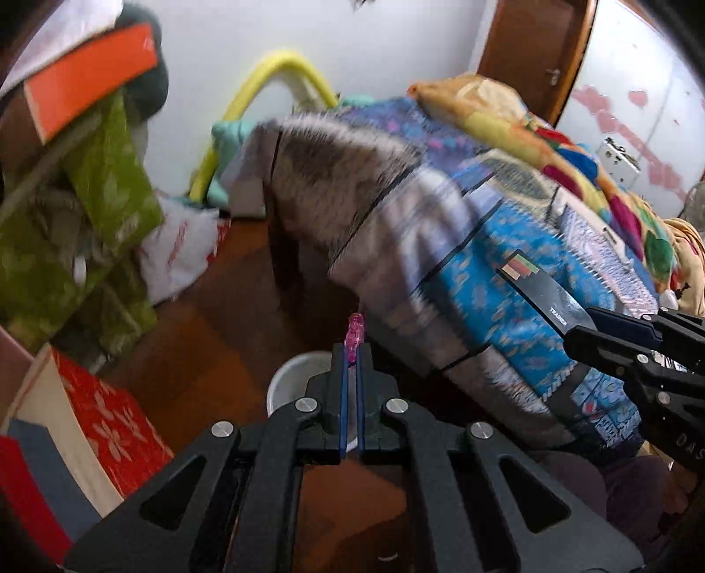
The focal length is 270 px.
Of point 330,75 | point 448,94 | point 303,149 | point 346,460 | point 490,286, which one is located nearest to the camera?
point 490,286

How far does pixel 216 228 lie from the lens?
753 mm

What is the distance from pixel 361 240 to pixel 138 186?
40.9 centimetres

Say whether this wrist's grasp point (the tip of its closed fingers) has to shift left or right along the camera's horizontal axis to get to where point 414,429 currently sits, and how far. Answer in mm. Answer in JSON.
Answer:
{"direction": "right", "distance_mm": 17}

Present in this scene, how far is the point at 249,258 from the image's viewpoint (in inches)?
32.15

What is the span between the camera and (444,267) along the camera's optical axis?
316mm

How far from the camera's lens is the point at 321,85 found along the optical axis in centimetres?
94.3

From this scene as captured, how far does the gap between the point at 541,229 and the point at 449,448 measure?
388 mm

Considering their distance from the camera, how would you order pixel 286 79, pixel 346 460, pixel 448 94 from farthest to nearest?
pixel 286 79 → pixel 448 94 → pixel 346 460

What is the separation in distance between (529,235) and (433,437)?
0.35 m

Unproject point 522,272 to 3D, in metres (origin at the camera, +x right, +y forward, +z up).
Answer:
(0.100, 0.137, 0.007)

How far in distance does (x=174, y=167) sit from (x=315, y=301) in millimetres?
707

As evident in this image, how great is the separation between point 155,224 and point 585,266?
75.1 centimetres

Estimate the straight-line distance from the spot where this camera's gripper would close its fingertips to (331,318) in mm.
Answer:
608

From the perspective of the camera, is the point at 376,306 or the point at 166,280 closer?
the point at 376,306

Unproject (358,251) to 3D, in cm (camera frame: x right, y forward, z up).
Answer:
(0.7, 34.5, 4.1)

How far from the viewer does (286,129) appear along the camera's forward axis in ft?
1.18

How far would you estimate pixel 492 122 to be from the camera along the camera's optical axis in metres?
0.54

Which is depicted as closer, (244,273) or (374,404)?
(374,404)

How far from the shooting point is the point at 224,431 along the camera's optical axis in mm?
62

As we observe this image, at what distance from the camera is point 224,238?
84.6 centimetres

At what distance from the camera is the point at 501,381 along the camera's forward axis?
1.005ft

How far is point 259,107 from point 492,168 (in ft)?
3.00

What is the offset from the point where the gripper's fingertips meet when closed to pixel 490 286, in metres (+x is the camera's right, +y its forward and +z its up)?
(0.171, 0.176, 0.032)

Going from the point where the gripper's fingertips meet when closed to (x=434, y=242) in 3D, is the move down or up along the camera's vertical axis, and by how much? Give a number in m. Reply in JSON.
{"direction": "up", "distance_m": 0.086}

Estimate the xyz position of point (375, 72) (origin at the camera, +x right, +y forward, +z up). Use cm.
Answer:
(12.9, 121.8, 122.8)

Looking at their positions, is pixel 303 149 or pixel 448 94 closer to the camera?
pixel 303 149
